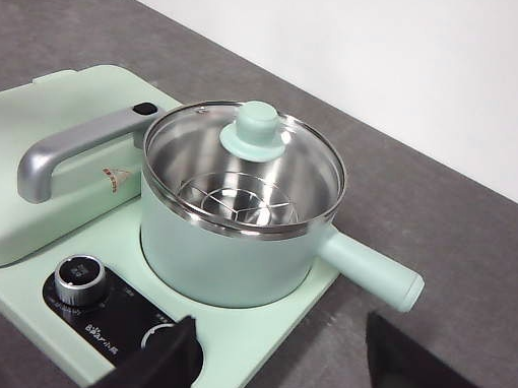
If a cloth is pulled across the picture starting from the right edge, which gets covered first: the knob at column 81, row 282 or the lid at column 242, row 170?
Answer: the lid
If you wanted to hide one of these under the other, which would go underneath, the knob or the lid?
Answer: the knob
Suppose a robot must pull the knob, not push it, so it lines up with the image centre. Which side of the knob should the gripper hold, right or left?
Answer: right
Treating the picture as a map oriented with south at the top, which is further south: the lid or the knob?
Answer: the lid
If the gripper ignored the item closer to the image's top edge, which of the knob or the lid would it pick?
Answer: the knob
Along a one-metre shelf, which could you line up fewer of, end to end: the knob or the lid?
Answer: the lid
